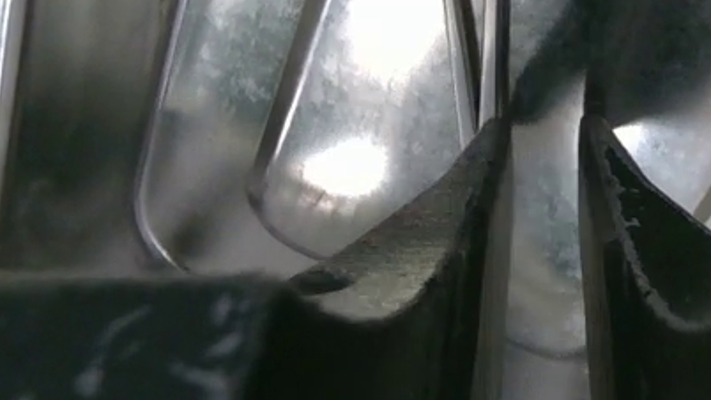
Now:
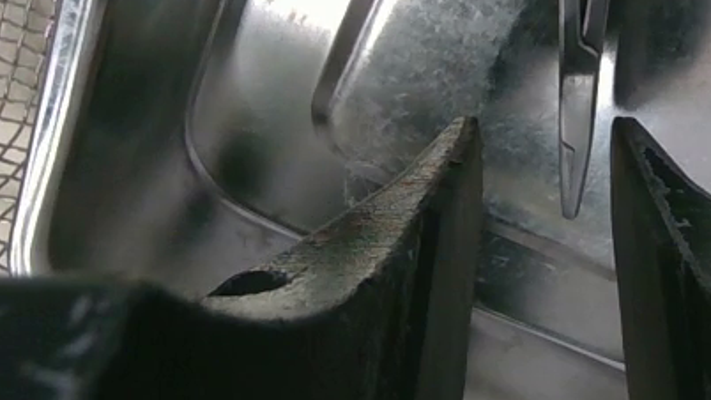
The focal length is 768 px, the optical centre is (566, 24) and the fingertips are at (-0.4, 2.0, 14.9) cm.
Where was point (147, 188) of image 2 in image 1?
[98, 270]
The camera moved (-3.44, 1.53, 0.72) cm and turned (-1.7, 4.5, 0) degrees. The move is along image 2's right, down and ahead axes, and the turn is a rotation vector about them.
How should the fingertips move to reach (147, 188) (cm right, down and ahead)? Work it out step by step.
Same point in image 1: (98, 270)
Lens distortion: small
With the camera's turn undone = (98, 270) rotated by (1.7, -4.5, 0) degrees = (16, 257)
Parallax in x = 16 − 147 = -131 px
Pixels from centre = 16 − 566 = -550 px
Depth = (focal length × move right − pixels from centre × move ahead) / parallax = (768 × (-3.44) − (-550) × 0.72) / (-131) = (-2641.92 − (-396)) / (-131) = -2245.92 / (-131) = 17.1 cm
Right of the camera = (x − centre x) × depth / focal length = (147 − 566) × 17.1 / 768 = -9.3 cm
Down from the camera = (y − centre y) × depth / focal length = (188 − 24) × 17.1 / 768 = 3.7 cm
From the fingertips = (right, down, depth) − fingertips = (-9.3, 3.7, 17.1) − (-0.4, 2.0, 14.9) = (-8.9, 1.7, 2.2) cm
Between the fingers? no
